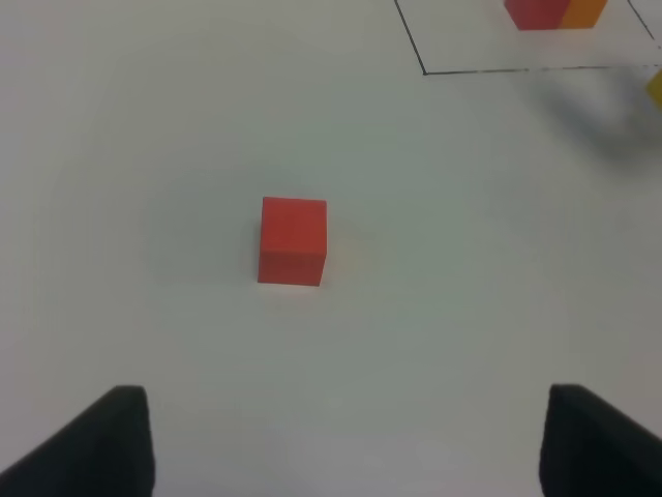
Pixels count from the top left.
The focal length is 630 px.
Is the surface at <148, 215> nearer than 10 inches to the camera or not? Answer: no
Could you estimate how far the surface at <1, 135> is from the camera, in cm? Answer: 43.7 centimeters
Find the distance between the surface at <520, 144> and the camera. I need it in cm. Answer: 50.4 centimeters
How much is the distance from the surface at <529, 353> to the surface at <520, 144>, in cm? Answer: 18.5 centimeters
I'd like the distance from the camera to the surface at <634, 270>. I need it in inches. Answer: 17.6 inches
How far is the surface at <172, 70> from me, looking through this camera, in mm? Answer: 496 millimeters
